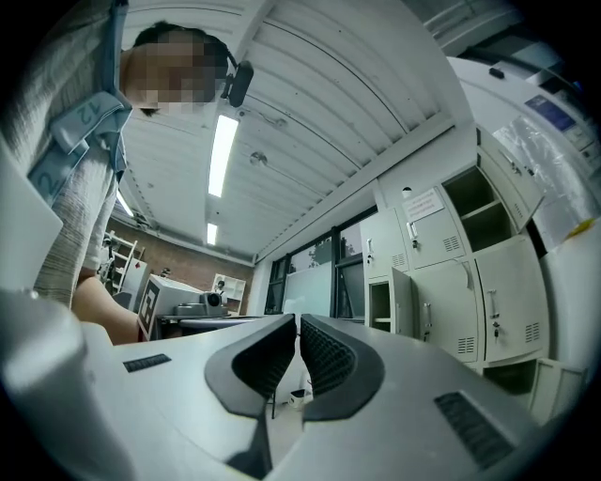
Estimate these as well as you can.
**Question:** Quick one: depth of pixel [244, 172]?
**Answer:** 1.8 m.

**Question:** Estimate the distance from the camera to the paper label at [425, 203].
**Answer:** 0.6 m.

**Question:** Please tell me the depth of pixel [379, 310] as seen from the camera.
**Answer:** 0.7 m.

